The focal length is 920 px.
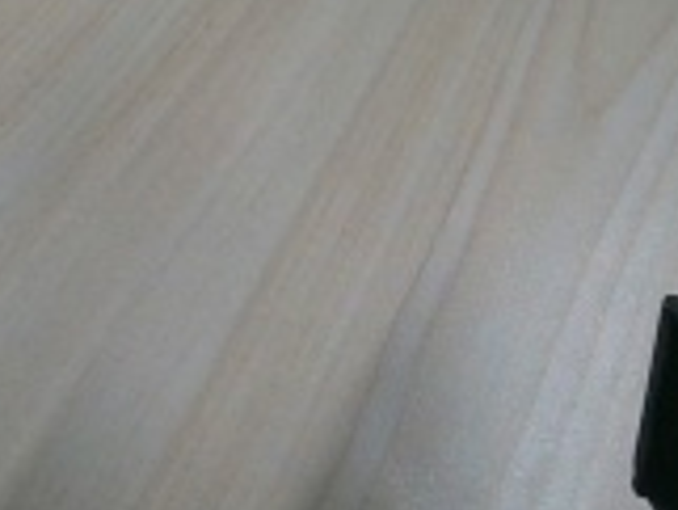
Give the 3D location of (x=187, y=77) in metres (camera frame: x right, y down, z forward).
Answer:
(-0.026, -0.030, 0.153)

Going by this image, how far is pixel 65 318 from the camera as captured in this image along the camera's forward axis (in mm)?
130

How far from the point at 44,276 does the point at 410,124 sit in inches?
2.67

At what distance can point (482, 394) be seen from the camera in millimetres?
144

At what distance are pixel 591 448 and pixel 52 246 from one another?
88 millimetres

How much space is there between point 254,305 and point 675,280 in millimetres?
73

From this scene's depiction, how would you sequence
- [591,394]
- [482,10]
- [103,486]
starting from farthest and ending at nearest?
[482,10]
[591,394]
[103,486]

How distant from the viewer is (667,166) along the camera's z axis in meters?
0.173

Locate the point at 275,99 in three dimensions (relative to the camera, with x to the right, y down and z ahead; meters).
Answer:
(-0.011, -0.026, 0.156)

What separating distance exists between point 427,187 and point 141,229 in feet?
0.160

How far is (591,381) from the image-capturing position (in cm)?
15.0

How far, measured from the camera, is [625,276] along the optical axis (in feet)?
0.526

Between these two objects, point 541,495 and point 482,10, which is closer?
point 541,495

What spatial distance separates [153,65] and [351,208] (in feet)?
0.134

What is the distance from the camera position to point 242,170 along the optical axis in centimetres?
14.8

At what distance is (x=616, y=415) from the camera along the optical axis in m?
0.149

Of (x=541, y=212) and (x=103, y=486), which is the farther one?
(x=541, y=212)

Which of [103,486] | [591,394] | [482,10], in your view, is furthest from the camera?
[482,10]

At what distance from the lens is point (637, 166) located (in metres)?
0.171

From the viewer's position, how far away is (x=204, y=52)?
0.510ft

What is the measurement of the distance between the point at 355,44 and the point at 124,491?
0.088 meters

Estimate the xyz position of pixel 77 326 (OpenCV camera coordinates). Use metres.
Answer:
(-0.038, 0.010, 0.130)

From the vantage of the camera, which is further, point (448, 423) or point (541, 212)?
point (541, 212)
